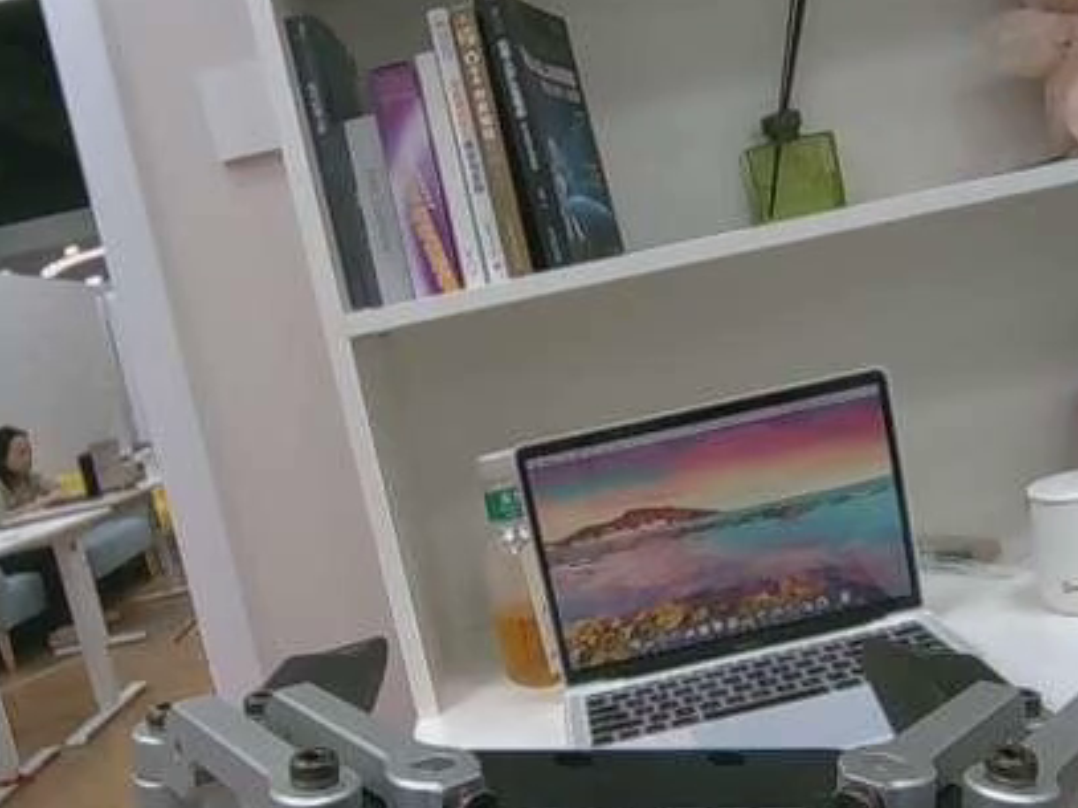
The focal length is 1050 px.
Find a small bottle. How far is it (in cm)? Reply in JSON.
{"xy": [507, 525], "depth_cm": 89.5}
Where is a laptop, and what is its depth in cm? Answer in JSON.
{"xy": [724, 552], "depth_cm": 83.2}
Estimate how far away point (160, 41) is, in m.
1.054
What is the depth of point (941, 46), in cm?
109.3
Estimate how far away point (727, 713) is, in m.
0.736
